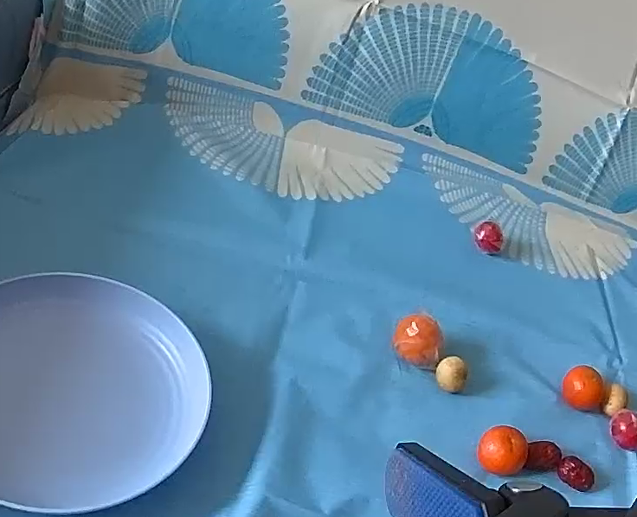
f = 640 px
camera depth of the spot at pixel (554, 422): 0.494 metres
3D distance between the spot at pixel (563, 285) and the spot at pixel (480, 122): 0.212 metres
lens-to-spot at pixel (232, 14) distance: 0.680 metres
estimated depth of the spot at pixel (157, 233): 0.552 metres
